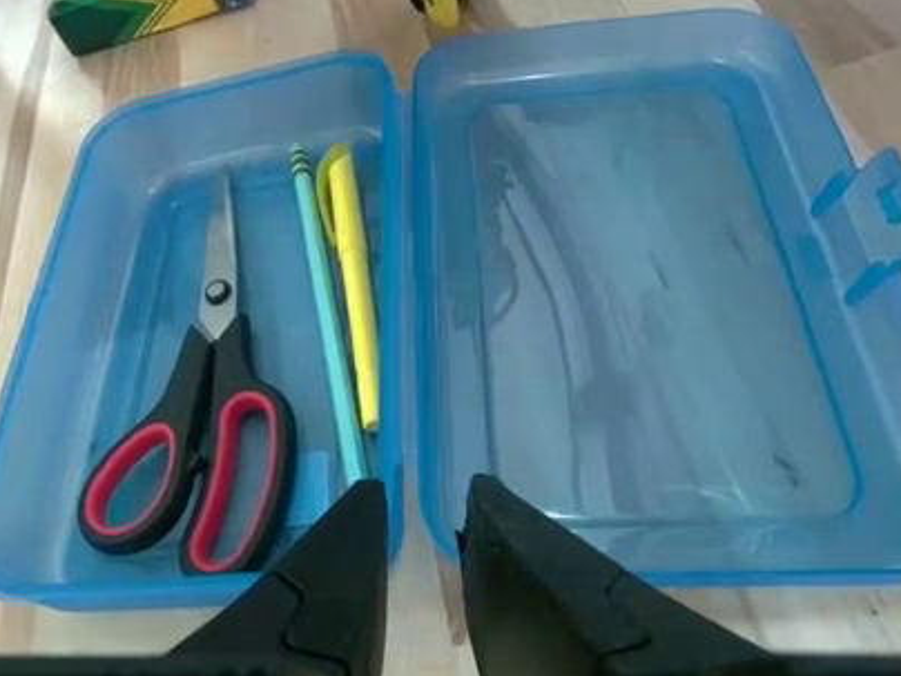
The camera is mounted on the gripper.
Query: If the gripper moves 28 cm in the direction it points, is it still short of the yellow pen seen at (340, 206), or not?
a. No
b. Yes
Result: a.
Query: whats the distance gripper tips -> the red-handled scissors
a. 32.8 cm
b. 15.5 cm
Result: b.
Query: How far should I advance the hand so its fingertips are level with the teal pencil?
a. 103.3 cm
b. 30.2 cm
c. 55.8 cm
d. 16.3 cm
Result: d.
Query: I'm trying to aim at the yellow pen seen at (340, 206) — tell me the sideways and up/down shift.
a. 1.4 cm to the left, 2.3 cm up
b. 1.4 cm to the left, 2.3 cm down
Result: a.
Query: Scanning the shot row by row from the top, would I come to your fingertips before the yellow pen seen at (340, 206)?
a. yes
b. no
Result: b.
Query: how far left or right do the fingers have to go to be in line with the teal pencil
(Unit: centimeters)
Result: 1.9 cm to the left.
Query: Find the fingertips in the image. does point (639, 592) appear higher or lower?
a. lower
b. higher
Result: a.
